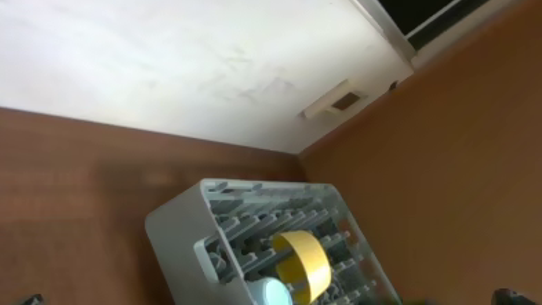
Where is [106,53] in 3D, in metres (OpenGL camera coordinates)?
(-0.193, 0.117, -0.528)

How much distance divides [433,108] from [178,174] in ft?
2.075

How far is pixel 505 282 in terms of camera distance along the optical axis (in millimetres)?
911

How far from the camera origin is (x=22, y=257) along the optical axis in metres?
0.437

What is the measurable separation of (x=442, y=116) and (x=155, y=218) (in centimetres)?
72.3

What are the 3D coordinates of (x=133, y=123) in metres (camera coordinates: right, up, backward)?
(-0.211, 0.044, -0.688)

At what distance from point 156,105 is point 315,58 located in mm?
282

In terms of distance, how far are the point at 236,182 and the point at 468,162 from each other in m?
0.591

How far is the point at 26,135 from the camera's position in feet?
1.730

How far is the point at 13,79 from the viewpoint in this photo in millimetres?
494

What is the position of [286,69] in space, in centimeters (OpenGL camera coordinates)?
(2.6, 14.0, -76.2)

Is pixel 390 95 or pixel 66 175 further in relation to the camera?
pixel 390 95

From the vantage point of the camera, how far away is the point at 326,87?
0.902 metres

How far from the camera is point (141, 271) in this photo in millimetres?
546

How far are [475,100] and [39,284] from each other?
0.919 meters

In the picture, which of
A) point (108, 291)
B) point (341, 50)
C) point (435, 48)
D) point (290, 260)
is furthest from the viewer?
point (435, 48)

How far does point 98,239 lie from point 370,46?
0.577m

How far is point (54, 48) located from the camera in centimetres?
48.3

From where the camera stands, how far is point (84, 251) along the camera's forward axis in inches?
19.62

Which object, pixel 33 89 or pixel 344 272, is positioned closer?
pixel 33 89

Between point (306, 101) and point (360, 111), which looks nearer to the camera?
point (306, 101)

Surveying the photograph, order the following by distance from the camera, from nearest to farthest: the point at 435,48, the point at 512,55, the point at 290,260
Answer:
the point at 290,260, the point at 512,55, the point at 435,48

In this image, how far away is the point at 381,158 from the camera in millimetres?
1091
